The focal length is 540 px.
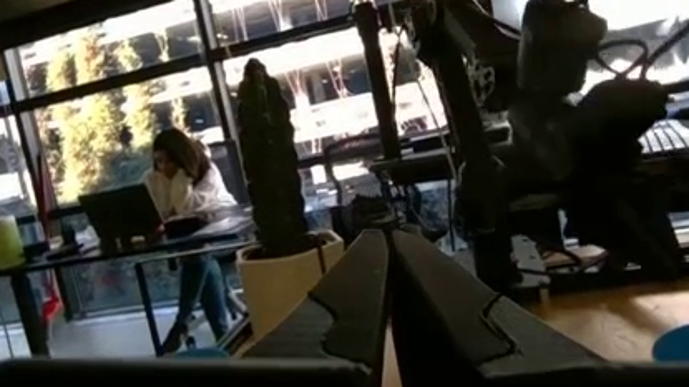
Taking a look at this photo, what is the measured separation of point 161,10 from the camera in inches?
130.03

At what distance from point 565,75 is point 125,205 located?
2.25 metres

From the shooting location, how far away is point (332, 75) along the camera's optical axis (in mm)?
3290

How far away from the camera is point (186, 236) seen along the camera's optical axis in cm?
213.5

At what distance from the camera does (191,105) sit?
3403 mm

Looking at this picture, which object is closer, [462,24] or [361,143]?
[462,24]

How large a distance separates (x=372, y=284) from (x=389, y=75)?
4.545 feet

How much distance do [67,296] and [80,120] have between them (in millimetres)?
1169

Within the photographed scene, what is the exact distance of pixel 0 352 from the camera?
3.12 meters

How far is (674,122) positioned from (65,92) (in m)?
3.48

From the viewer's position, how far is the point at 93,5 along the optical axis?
3331 millimetres

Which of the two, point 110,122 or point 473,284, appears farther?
point 110,122

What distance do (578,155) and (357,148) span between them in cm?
294.2

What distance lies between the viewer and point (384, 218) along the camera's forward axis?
281.5 cm

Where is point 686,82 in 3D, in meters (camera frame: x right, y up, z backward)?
(1.917, 0.625, -2.966)

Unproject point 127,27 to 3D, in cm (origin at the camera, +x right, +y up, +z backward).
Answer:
(-139.4, 106.4, -335.3)

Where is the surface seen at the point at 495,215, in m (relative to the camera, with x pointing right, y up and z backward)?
(0.194, -0.027, -0.695)

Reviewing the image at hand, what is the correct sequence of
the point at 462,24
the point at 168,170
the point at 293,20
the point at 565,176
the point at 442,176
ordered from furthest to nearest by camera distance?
the point at 293,20, the point at 168,170, the point at 442,176, the point at 462,24, the point at 565,176

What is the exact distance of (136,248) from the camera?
217.1 centimetres

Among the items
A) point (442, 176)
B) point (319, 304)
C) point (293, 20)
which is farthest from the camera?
point (293, 20)

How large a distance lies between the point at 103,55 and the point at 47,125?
62.8 centimetres

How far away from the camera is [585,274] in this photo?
27.81 inches

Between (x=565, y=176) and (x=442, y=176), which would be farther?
(x=442, y=176)
